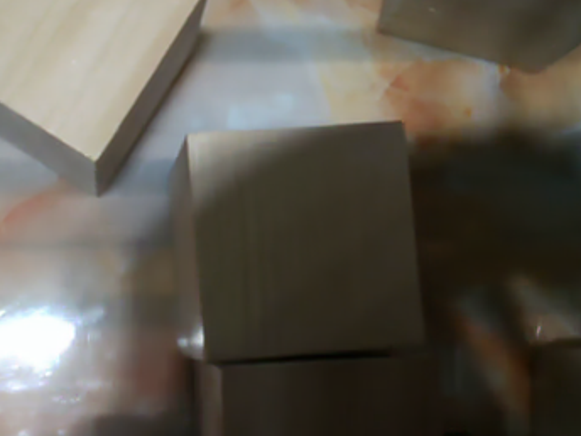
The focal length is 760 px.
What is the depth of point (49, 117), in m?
0.197
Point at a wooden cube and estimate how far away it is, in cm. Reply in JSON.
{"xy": [510, 16], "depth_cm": 23.7}
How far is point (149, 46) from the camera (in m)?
0.200
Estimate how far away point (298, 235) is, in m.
0.201
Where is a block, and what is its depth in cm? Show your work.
Location: (296, 262)
Opposite edges: (287, 130), (303, 356)
Size in the image = √((303 - 287)² + (356 - 130)²) = 227 px
Real size ≈ 6.0 cm
Distance from the camera = focal length · real size / size in the image = 760 · 6.0 / 227 = 20.1 cm
